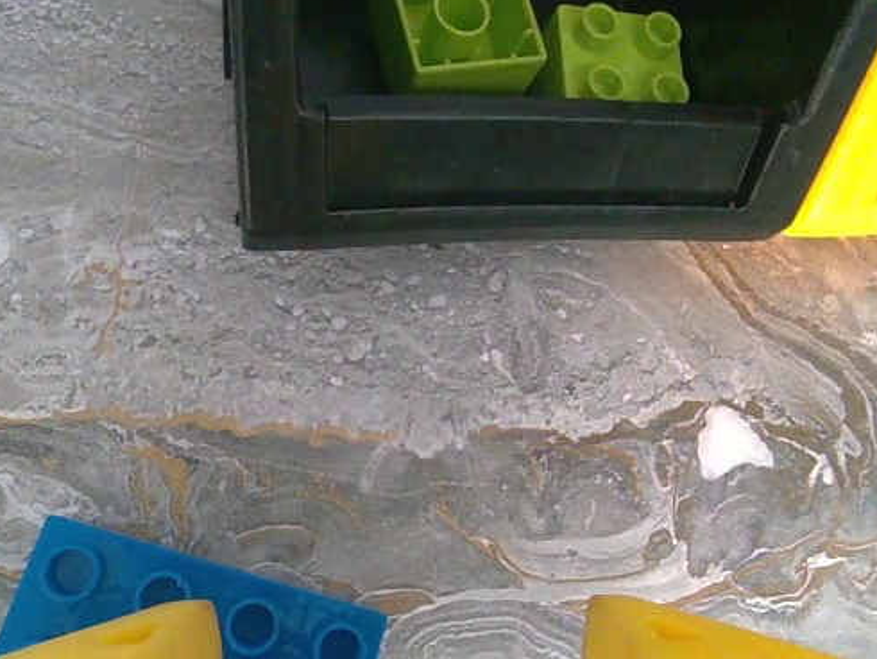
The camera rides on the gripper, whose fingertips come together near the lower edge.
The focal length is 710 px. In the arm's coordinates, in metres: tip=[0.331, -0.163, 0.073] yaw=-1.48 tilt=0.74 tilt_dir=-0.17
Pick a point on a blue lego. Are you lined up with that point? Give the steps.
Blue lego: pixel (301, 649)
Going straight down, the gripper lands at: (351, 616)
Error right in the picture ≈ -0.010 m
Error up in the picture ≈ -0.005 m
Picture right, in the arm's axes = (cos(yaw), sin(yaw)) = (cos(-1.48), sin(-1.48)) = (0.091, -0.996)
Picture up, in the arm's axes = (-sin(yaw), cos(yaw)) = (0.996, 0.091)
Move = error right * picture right + error up * picture up = -0.010 * (0.091, -0.996) + (-0.005) * (0.996, 0.091) = (-0.006, 0.010) m
New position = tip + move = (0.331, -0.163) + (-0.006, 0.010) = (0.325, -0.153) m
Distance to move = sqrt((-0.006)^2 + 0.010^2) = 0.012 m
Lined up (within 0.02 m)? 0.012 < 0.02, so yes
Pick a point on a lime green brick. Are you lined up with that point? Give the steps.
Lime green brick: pixel (453, 15)
Going straight down, the gripper lands at: (351, 616)
Error right in the picture ≈ 0.021 m
Error up in the picture ≈ 0.133 m
Picture right, in the arm's axes = (cos(yaw), sin(yaw)) = (cos(-1.48), sin(-1.48)) = (0.091, -0.996)
Picture up, in the arm's axes = (-sin(yaw), cos(yaw)) = (0.996, 0.091)
Move = error right * picture right + error up * picture up = 0.021 * (0.091, -0.996) + 0.133 * (0.996, 0.091) = (0.134, -0.009) m
New position = tip + move = (0.331, -0.163) + (0.134, -0.009) = (0.465, -0.172) m
Distance to move = sqrt(0.134^2 + (-0.009)^2) = 0.134 m
Lined up (within 0.02 m)? 0.134 >= 0.02, so no
